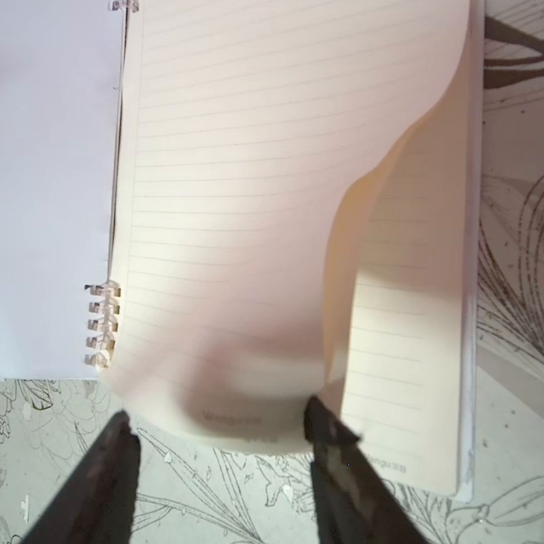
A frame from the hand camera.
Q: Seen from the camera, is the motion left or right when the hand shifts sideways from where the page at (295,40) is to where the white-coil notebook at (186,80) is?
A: left
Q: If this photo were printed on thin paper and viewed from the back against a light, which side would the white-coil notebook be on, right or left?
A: right
